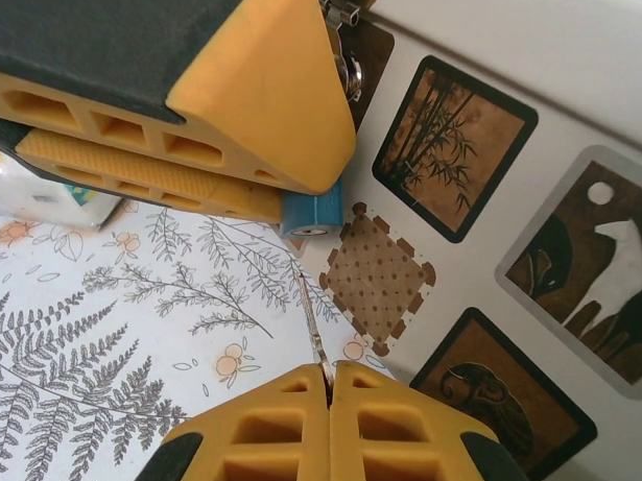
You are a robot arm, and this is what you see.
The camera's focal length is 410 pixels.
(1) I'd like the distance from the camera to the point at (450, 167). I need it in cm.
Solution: 8.0
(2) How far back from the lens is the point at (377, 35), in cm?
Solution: 9.4
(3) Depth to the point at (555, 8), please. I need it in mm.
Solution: 63
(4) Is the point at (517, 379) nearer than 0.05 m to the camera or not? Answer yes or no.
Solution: no
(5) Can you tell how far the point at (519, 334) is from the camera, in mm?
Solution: 70
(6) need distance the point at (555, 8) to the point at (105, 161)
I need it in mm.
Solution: 93
